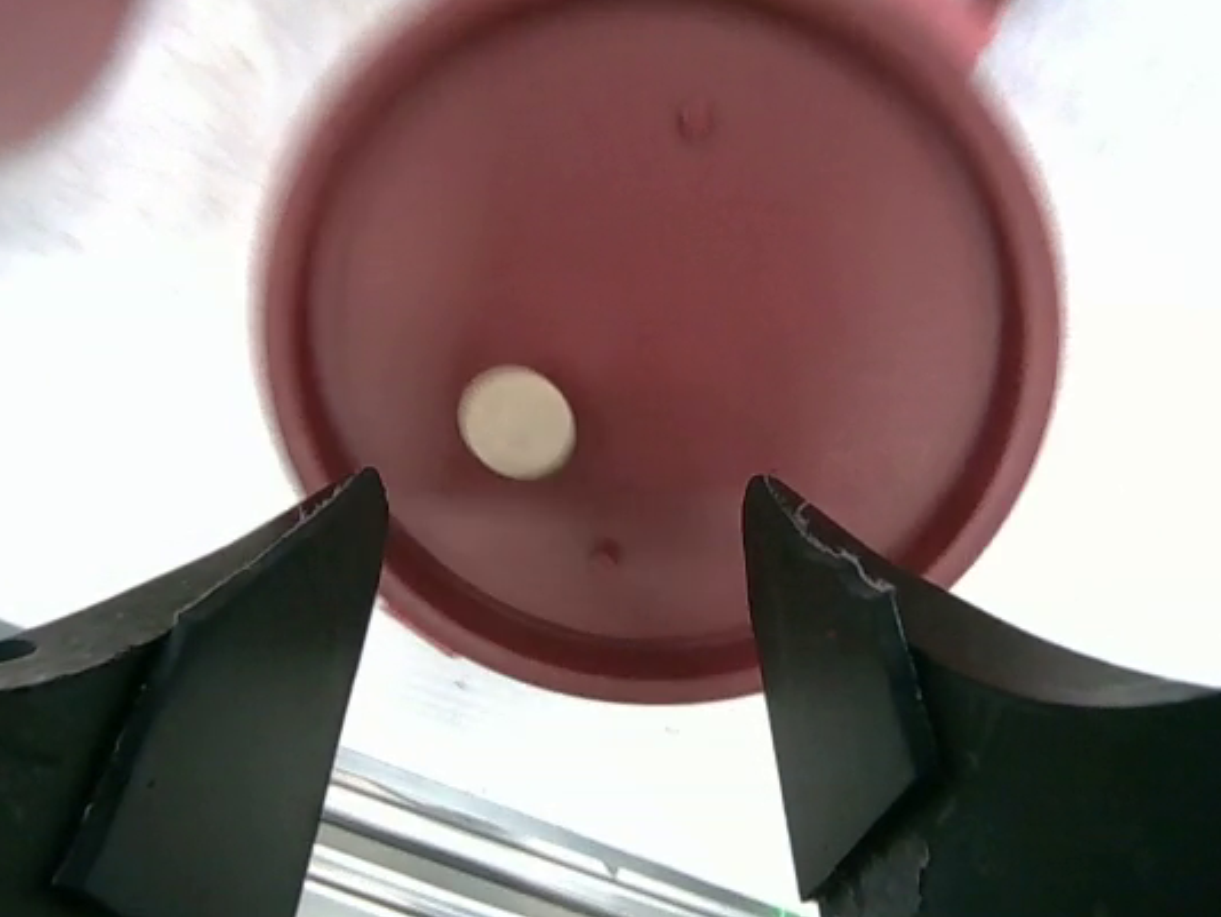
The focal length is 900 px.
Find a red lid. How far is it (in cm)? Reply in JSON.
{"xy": [668, 186], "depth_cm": 16.0}
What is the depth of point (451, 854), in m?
0.30
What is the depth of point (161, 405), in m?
0.26
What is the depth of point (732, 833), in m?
0.29
